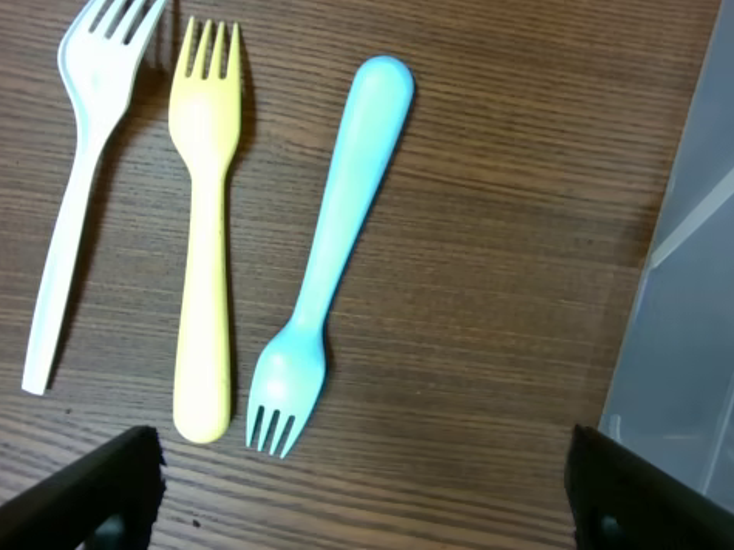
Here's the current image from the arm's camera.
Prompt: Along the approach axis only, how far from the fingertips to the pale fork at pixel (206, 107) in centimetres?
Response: 11.8

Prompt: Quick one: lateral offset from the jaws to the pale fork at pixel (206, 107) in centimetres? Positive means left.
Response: 5.7

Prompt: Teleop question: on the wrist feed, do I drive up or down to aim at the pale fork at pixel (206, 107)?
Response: up

